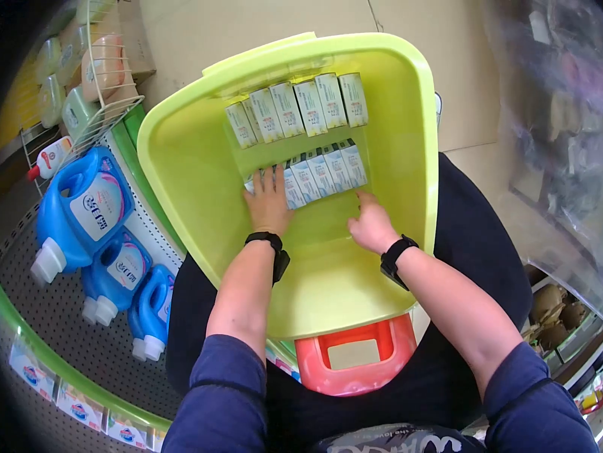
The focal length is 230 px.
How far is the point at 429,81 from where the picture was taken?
0.20 m

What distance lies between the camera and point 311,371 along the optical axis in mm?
433

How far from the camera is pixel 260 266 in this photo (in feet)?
1.18

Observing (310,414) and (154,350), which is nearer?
(310,414)

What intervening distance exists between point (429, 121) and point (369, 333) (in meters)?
0.68

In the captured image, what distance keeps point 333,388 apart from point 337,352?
1.04 metres

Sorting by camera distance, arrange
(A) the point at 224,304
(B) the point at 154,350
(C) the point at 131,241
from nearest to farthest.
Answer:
(A) the point at 224,304
(B) the point at 154,350
(C) the point at 131,241

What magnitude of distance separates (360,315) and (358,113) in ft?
1.30

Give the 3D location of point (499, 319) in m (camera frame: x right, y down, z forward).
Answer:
(0.214, 0.102, 0.168)

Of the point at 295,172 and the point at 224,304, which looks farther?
the point at 295,172

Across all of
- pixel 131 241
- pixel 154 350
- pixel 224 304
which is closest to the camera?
pixel 224 304

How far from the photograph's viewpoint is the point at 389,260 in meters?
0.33

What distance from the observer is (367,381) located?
0.39 meters

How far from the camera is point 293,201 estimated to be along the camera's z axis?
1.708 feet

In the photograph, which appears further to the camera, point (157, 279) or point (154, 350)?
point (157, 279)

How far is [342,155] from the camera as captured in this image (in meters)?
0.46

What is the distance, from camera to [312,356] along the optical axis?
45.9 centimetres

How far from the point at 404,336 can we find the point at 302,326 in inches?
9.28

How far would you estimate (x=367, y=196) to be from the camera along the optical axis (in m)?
0.41

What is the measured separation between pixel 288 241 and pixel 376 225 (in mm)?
360

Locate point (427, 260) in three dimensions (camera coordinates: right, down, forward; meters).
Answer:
(0.171, 0.046, 0.280)

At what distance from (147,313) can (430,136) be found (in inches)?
24.84

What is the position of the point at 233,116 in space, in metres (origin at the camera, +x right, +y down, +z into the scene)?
(-0.140, -0.217, 0.411)
